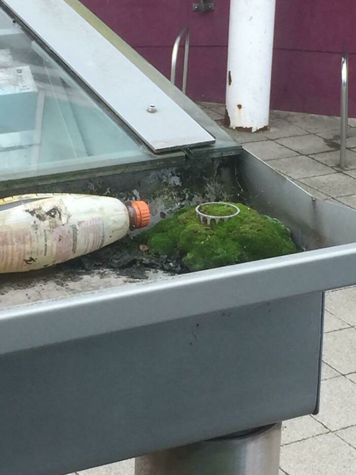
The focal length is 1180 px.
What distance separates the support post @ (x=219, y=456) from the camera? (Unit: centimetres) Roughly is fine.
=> 123
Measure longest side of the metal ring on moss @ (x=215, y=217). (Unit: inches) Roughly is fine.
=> 2
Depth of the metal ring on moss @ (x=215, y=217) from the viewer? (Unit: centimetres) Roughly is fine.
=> 123
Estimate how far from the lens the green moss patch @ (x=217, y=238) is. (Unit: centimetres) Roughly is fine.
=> 120
